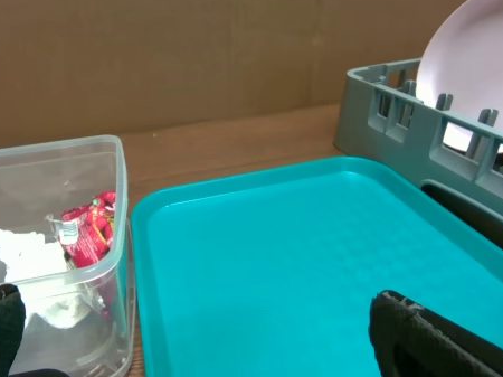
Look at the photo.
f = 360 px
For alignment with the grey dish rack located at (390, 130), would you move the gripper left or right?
Right
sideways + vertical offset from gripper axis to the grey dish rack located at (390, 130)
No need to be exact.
Right 22 cm / down 6 cm
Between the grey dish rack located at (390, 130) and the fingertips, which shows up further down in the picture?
The fingertips
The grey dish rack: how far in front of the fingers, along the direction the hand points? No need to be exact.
33 cm
